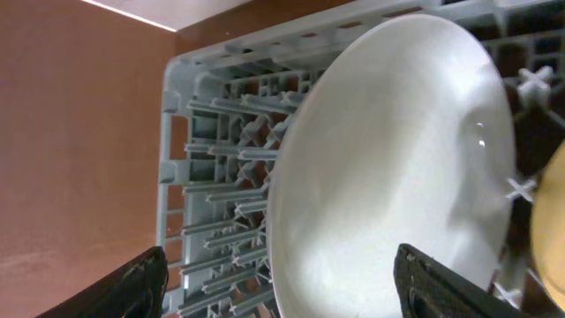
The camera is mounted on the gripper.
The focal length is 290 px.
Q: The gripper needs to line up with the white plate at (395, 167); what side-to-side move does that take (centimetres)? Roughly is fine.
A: right: 6 centimetres
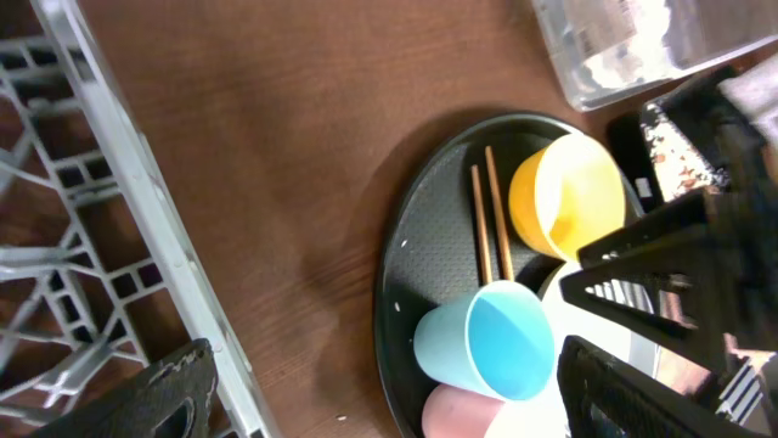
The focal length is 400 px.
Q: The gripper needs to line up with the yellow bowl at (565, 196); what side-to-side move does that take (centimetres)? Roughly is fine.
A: right: 18 centimetres
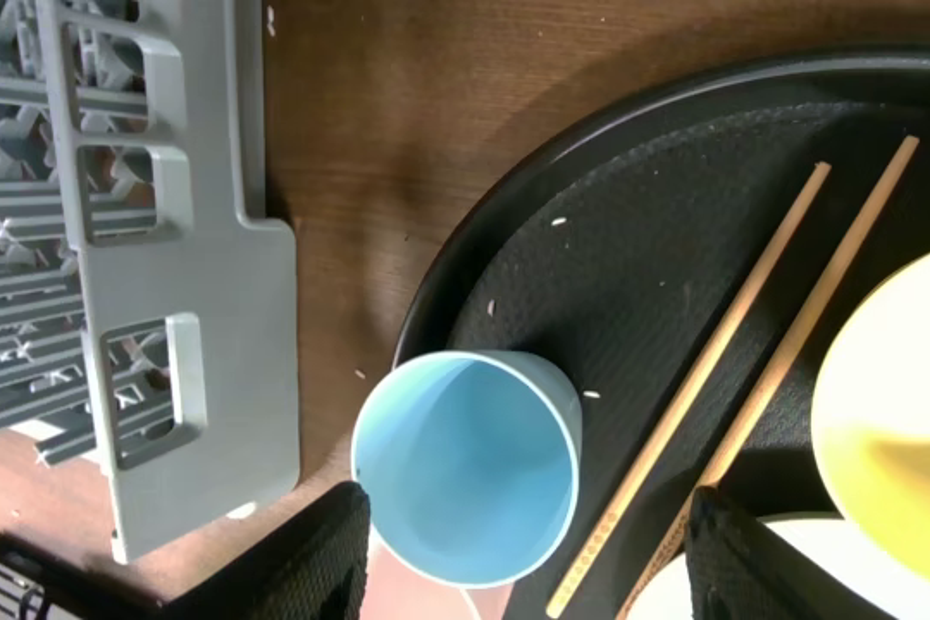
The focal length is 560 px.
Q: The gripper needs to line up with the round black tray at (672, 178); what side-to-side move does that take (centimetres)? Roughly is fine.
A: right: 6 centimetres
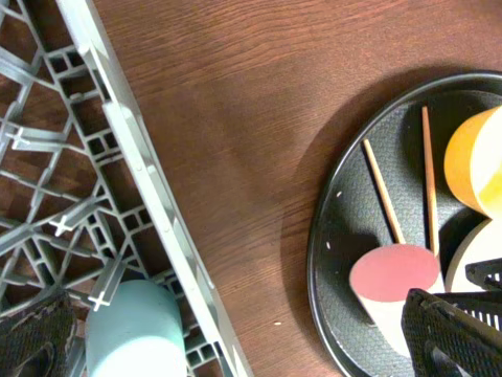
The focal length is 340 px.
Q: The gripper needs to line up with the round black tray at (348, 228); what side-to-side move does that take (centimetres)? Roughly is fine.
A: right: 11 centimetres
